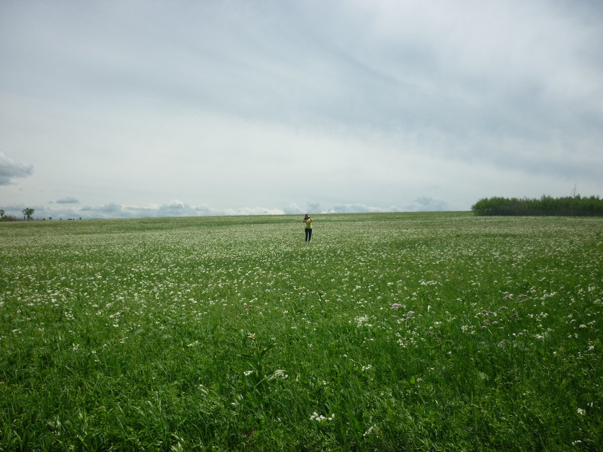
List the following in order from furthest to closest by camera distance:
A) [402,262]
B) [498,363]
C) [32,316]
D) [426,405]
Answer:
1. [402,262]
2. [32,316]
3. [498,363]
4. [426,405]

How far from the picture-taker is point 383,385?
4859 mm

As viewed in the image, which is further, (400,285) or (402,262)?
(402,262)

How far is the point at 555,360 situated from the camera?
5254 millimetres

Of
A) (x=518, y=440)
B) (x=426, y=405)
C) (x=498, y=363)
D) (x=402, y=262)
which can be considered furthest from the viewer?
(x=402, y=262)

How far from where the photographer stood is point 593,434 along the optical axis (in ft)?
11.1

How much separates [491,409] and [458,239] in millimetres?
26175

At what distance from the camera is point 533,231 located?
33.4m

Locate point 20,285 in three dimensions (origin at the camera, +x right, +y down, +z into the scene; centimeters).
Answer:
(-1262, 267, 1376)

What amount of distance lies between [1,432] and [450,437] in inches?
233

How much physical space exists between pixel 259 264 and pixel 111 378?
12634mm

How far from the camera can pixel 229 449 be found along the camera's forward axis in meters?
3.87

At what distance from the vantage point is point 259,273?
15539 mm

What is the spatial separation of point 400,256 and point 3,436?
17.7m

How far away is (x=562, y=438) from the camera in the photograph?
3.52 meters

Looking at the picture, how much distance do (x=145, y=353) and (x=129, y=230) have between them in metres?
56.4

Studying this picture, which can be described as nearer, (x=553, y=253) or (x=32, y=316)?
(x=32, y=316)

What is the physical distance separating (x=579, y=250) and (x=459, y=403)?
1890 cm

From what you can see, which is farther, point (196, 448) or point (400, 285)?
point (400, 285)

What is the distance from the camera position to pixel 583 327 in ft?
21.9

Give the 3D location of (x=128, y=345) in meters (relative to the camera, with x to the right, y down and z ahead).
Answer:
(-3.87, 2.67, 6.86)

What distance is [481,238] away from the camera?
28.2 metres

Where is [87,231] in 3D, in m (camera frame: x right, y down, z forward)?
(-36.63, 0.99, 52.38)
